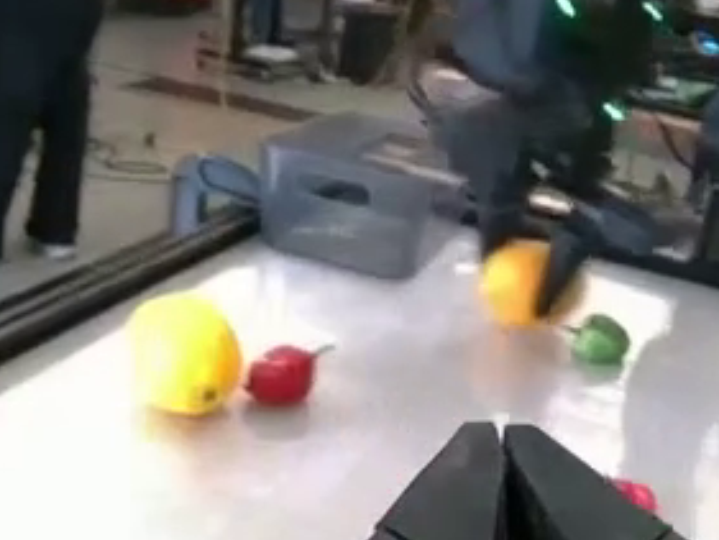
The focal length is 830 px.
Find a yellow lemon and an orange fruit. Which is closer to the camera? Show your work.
Yellow lemon: pixel (185, 344), depth ~ 38.5 cm
Orange fruit: pixel (515, 267), depth ~ 54.9 cm
Compare the depths: 38.5 < 54.9
Answer: yellow lemon
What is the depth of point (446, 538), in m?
0.07
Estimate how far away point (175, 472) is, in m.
0.36
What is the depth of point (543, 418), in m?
0.46
